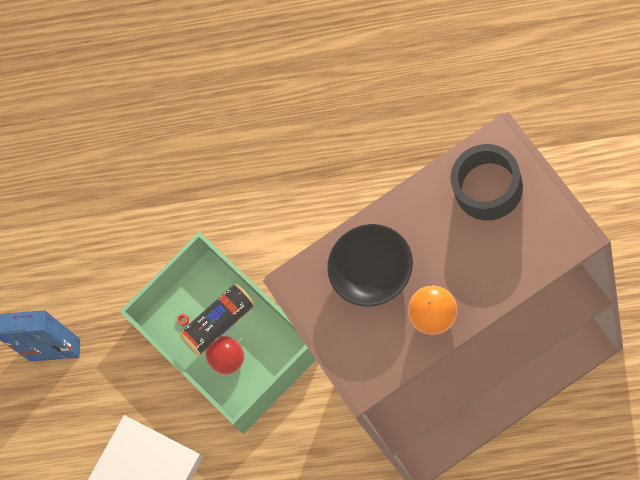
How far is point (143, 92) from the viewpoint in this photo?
4.11 metres

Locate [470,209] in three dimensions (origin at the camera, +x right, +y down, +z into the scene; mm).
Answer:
(209, -42, 2308)

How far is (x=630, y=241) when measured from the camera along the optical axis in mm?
2860

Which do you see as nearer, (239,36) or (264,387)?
(264,387)

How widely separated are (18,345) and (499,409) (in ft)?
2.78

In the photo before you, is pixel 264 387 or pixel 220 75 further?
pixel 220 75

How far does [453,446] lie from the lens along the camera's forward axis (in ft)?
9.17

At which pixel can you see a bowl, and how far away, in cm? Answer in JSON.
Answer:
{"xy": [370, 265], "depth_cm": 234.2}

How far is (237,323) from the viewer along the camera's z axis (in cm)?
295.3

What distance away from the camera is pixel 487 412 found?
2802mm

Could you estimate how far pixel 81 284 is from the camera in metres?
3.04

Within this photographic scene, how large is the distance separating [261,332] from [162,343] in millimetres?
182

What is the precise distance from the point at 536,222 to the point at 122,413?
37.98 inches

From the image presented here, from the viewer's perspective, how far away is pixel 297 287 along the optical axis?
2.36 meters

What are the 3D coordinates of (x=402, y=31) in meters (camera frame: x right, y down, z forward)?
(0.200, -0.506, 4.024)

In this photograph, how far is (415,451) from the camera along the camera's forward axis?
280.5 centimetres

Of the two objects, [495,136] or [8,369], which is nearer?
[495,136]

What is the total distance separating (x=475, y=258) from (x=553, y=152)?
679mm
